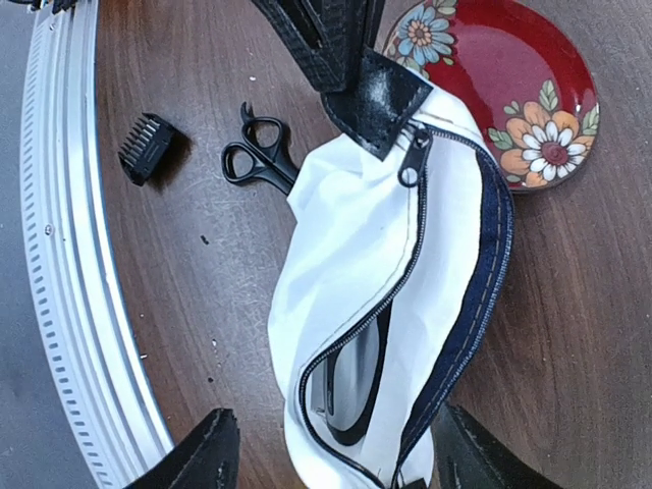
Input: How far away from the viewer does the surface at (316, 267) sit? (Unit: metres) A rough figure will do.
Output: 0.13
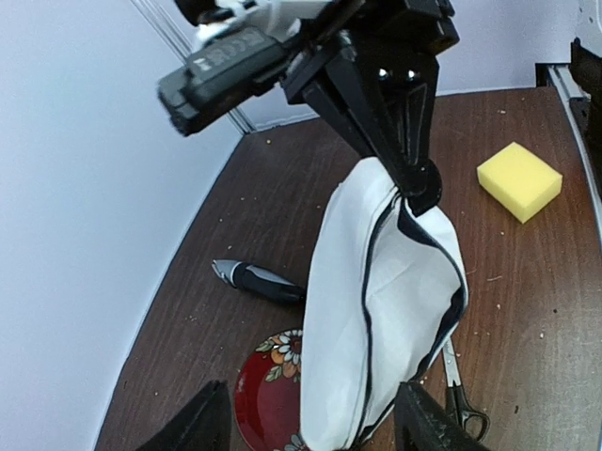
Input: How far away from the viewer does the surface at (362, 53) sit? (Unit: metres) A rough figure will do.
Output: 0.13
